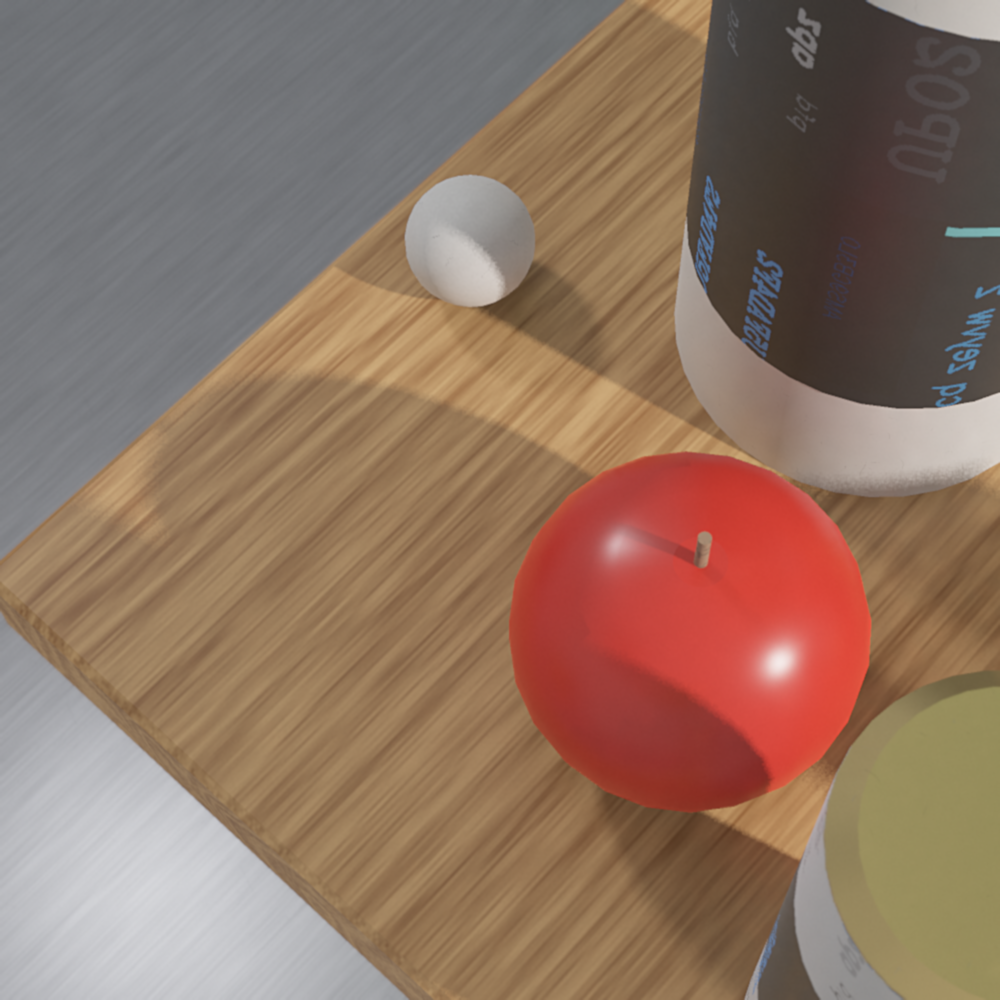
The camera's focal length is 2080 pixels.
Prompt: Distance from camera to the spot at pixel (855, 286): does it exceed 8 inches?
[1] No [2] Yes
Response: [2]

Prompt: Which is farther from the spot the photo was taken from, the ball at (470, 241) or the spot at pixel (430, 105)?
[1] the spot at pixel (430, 105) [2] the ball at (470, 241)
Response: [1]

Prompt: Any idea how far the ball at (470, 241) is from the spot at pixel (430, 105)?
[1] 86.3 inches [2] 275.4 inches [3] 154.1 inches [4] 48.3 inches
Response: [4]

Prompt: Roughly how far is the spot at pixel (742, 222) from the spot at pixel (318, 582) in the actual scene?
[1] 4.8 inches [2] 2.4 inches [3] 1.2 inches
Response: [1]

Prompt: What depth does the camera see the spot at pixel (253, 903) at?
[1] 53.8 inches [2] 88.9 inches
Response: [1]

Prompt: Compared to the spot at pixel (888, 893), how much farther from the lens is the spot at pixel (742, 222)?
[1] 9.2 inches [2] 4.5 inches
Response: [2]

Prompt: In the actual world, the spot at pixel (422, 63) is how far from the spot at pixel (888, 893)?
[1] 13.5 inches [2] 57.2 inches [3] 27.8 inches [4] 6.5 inches
Response: [2]

Prompt: What's the length of the vector from the spot at pixel (855, 286) to the spot at pixel (253, 903)?
[1] 41.6 inches [2] 76.3 inches
Response: [1]

